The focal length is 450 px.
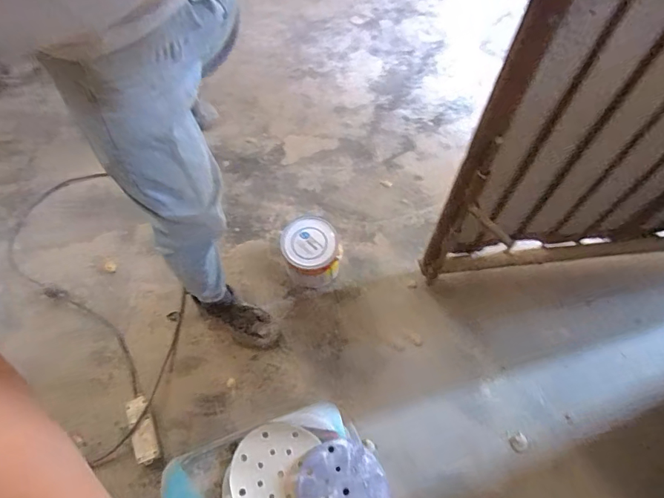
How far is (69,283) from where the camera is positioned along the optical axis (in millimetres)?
1297

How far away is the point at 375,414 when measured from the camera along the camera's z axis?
1175mm

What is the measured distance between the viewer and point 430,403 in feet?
3.89

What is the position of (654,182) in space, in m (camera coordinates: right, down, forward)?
(0.732, -0.150, 1.065)

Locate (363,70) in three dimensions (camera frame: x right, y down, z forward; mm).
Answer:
(114, -665, 1693)

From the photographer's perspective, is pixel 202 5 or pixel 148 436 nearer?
pixel 202 5

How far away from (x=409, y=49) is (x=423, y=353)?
1152mm

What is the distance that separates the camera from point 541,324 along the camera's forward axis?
50.17 inches

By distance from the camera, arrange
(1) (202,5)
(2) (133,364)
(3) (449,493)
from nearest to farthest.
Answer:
(1) (202,5), (3) (449,493), (2) (133,364)

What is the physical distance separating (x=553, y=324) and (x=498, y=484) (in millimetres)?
452

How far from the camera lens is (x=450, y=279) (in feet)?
4.32

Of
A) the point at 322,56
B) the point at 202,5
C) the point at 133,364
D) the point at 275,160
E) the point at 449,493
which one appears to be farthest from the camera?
the point at 322,56

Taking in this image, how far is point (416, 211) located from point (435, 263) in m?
0.29

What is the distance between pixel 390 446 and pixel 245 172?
0.94 m

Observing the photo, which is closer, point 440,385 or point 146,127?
point 146,127

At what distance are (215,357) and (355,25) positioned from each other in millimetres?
1396

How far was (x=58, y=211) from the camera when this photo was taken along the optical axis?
4.580 feet

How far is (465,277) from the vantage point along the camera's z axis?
131.5cm

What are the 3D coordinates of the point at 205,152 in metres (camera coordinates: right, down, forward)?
(-0.224, -0.170, 0.786)

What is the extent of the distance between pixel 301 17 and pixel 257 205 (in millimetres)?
867

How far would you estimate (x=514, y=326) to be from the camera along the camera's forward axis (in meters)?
1.27

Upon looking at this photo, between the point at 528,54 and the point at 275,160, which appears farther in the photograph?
the point at 275,160

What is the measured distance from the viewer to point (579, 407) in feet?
3.86
